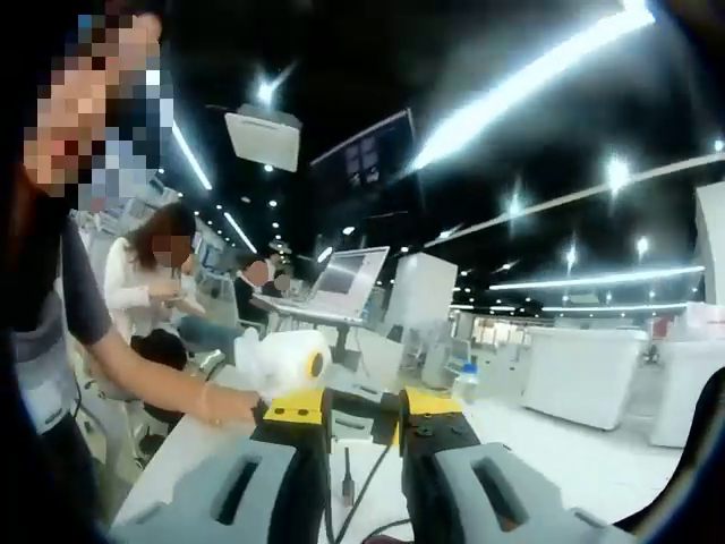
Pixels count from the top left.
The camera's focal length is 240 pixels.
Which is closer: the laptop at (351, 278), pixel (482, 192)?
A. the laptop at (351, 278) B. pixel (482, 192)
A
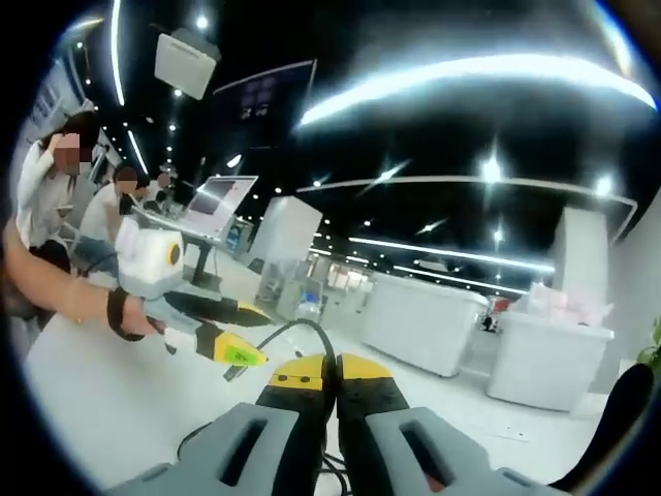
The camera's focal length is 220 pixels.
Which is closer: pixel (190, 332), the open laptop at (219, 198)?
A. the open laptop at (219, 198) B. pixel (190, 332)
B
